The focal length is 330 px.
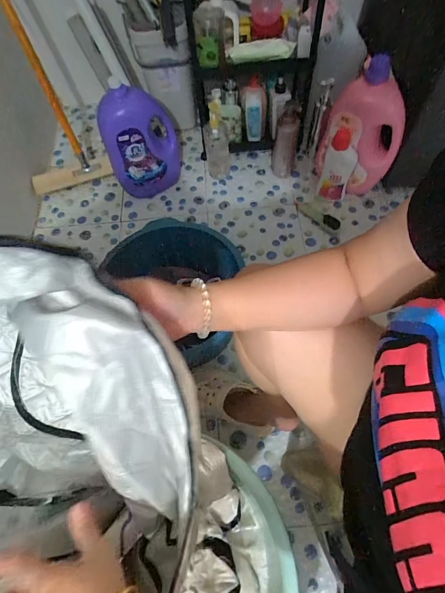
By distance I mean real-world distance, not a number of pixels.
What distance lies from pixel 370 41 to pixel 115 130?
829mm

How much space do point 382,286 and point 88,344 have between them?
285 millimetres

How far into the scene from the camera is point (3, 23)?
947 millimetres

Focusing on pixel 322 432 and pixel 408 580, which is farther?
pixel 322 432

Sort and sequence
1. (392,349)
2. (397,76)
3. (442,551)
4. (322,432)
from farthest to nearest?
(397,76) → (322,432) → (392,349) → (442,551)

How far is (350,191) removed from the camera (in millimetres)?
1062

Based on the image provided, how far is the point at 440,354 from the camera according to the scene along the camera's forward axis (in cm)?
23.2

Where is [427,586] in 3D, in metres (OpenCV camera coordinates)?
(0.113, 0.160, 0.184)

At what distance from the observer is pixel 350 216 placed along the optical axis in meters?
1.080

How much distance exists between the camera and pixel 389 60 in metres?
0.851

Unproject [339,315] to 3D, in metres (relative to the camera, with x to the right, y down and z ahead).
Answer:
(0.131, 0.022, 0.375)

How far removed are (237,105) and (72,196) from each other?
2.084 feet

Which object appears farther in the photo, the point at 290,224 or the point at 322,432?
the point at 290,224

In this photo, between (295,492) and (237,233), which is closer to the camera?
(295,492)

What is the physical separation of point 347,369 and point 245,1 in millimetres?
1337

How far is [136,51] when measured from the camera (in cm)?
113.0

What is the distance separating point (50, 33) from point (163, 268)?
3.173ft

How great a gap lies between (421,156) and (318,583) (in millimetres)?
1149

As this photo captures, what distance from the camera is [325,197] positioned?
109.7cm

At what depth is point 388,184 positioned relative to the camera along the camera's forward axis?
1.075m

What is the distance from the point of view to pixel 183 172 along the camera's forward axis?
46.37 inches

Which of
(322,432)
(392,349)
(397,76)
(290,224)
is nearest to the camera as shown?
(392,349)

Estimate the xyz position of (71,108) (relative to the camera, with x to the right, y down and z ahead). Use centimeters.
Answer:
(-59.3, -73.5, 131.1)
